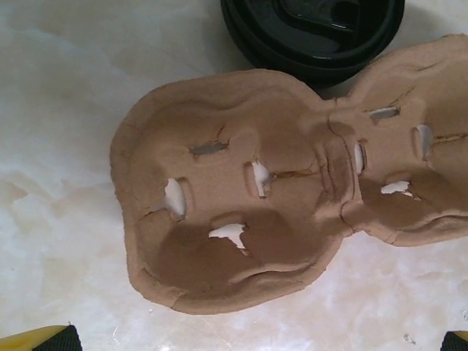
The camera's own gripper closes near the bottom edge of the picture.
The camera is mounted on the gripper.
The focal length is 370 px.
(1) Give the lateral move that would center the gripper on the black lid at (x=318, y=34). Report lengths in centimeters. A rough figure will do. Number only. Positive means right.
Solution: 3
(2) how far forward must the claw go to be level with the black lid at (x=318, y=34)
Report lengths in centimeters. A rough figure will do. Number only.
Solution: 14
